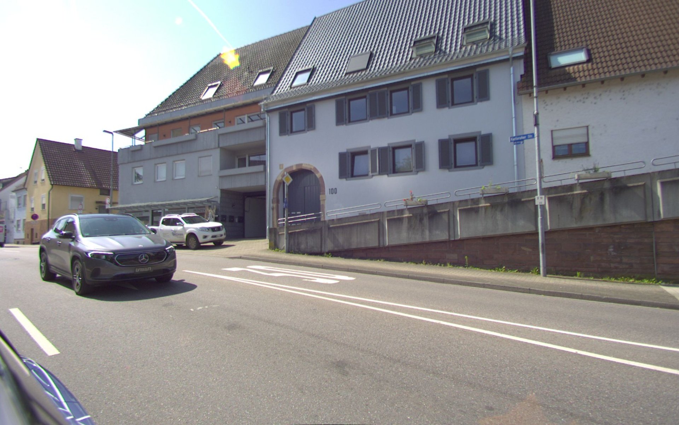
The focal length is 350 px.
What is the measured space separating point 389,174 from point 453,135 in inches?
133

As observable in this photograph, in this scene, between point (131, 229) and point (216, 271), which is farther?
point (216, 271)

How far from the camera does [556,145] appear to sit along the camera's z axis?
14015 mm

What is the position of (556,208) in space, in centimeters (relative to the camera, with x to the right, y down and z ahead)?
(638, -7, 1014)

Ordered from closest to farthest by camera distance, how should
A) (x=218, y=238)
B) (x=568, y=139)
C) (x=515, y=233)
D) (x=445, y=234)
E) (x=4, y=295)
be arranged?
(x=4, y=295) → (x=515, y=233) → (x=445, y=234) → (x=568, y=139) → (x=218, y=238)

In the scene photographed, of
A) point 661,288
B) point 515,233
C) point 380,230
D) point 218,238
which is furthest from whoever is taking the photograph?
point 218,238

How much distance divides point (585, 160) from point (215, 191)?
19427 millimetres

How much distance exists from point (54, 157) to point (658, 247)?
45457 millimetres

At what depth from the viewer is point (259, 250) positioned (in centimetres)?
1612

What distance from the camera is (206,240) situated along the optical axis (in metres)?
17.7

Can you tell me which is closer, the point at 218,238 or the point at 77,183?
the point at 218,238

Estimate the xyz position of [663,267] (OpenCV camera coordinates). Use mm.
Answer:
(8423, 1397, 9031)

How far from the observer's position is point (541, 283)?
8804 mm

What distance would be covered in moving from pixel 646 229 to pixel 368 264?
779 centimetres

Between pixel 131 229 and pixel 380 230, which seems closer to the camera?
pixel 131 229

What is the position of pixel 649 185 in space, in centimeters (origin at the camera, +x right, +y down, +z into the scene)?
(816, -65, 914)

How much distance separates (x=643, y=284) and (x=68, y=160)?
4515cm

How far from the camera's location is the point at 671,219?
29.2 ft

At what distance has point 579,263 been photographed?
990 cm

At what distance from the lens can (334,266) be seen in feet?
38.5

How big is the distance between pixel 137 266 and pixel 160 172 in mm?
19878

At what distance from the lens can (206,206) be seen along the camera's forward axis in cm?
2278

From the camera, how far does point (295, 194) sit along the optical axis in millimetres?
20317
